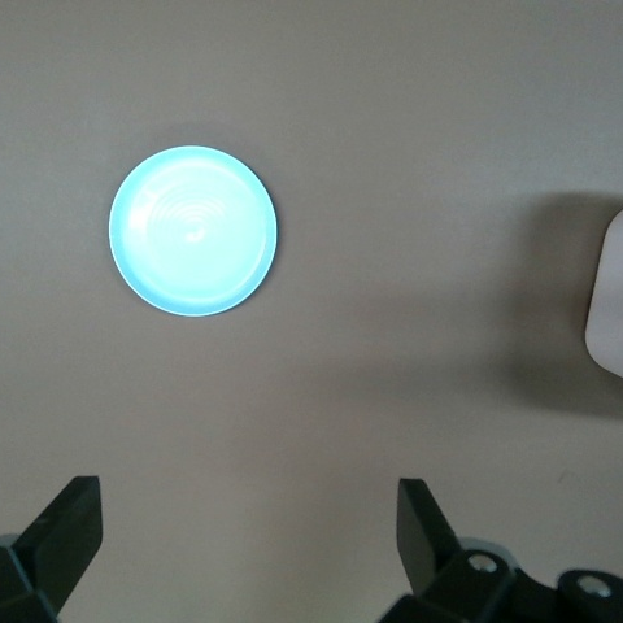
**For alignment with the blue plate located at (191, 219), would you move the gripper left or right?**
left

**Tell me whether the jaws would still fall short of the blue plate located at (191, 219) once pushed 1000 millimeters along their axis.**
no

